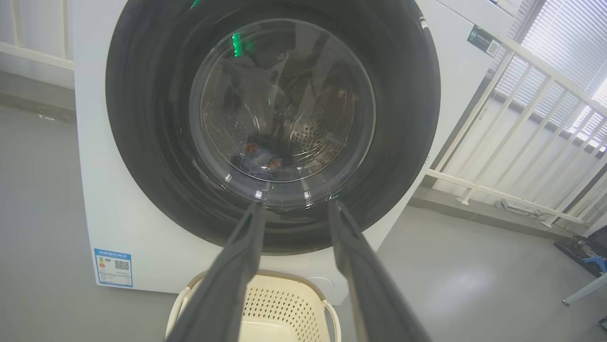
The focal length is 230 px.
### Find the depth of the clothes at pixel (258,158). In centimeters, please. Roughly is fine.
42

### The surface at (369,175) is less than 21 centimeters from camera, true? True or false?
false

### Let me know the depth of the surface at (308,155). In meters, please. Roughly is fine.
0.44

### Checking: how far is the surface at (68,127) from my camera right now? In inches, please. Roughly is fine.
40

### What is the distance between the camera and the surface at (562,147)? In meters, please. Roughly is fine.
1.41

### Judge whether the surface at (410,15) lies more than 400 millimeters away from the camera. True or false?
false

